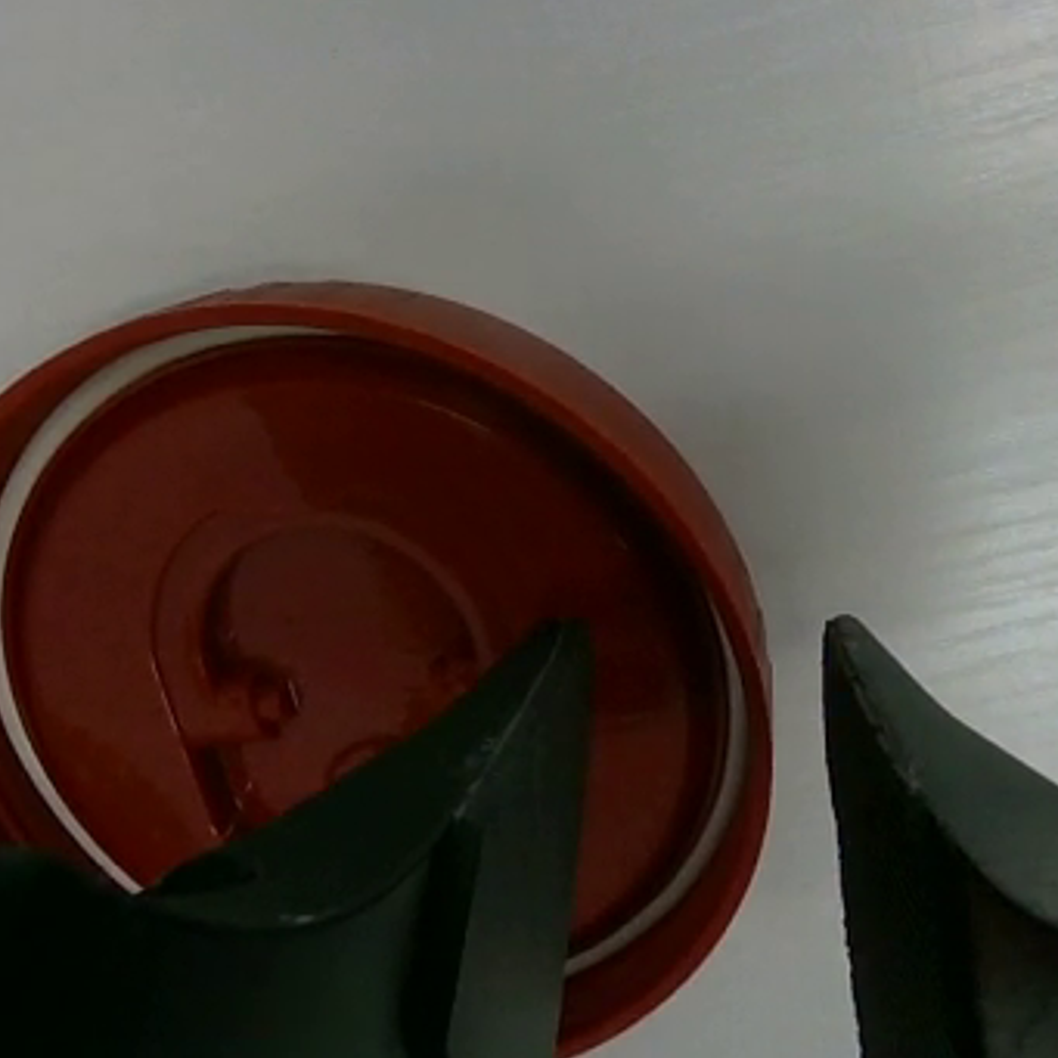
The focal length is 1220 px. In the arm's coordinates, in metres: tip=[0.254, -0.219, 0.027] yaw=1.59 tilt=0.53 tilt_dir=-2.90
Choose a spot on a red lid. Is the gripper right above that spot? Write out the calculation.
Red lid: at (265, 516)
Spot straight below the gripper: (707, 625)
Offset right in the picture ≈ -0.058 m
Offset up in the picture ≈ 0.014 m
Picture right, in the arm's axes = (cos(yaw), sin(yaw)) = (cos(1.59), sin(1.59)) = (-0.019, 1.000)
Picture up, in the arm's axes = (-sin(yaw), cos(yaw)) = (-1.000, -0.019)
Move = offset right × picture right + offset up × picture up = -0.058 × (-0.019, 1.000) + 0.014 × (-1.000, -0.019) = (-0.013, -0.058) m
Goal = tip + move = (0.254, -0.219) + (-0.013, -0.058) = (0.241, -0.277) m
Distance to move = √((-0.013)² + (-0.058)²) = 0.059 m
Lined up (within 0.02 m)? 0.059 ≥ 0.02, so no
